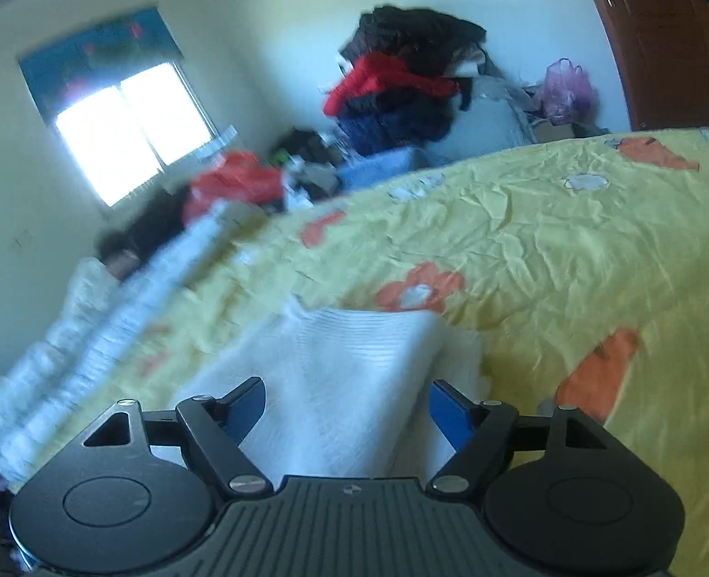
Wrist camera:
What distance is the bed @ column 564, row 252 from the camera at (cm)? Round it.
about 29cm

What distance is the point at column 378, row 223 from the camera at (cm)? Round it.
about 52cm

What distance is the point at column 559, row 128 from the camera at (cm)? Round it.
about 143cm

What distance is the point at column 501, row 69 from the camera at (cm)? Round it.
about 164cm

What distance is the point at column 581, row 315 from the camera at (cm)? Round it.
about 22cm

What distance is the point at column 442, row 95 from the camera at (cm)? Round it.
about 147cm

